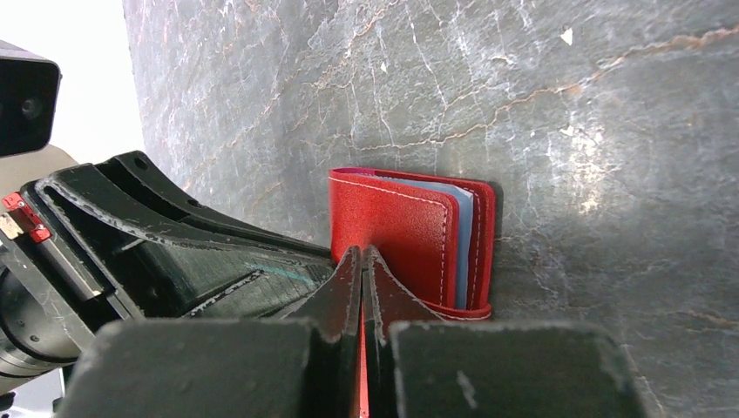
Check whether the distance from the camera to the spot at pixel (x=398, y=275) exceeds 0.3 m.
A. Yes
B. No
B
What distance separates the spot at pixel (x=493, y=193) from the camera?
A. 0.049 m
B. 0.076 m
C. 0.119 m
C
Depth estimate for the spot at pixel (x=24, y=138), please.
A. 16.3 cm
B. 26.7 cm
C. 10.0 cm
A
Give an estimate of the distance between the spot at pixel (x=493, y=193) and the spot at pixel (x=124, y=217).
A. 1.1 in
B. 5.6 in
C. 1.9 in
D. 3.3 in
B
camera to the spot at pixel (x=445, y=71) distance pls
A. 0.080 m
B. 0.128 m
B
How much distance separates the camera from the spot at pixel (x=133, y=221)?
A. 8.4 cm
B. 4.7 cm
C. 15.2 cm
C
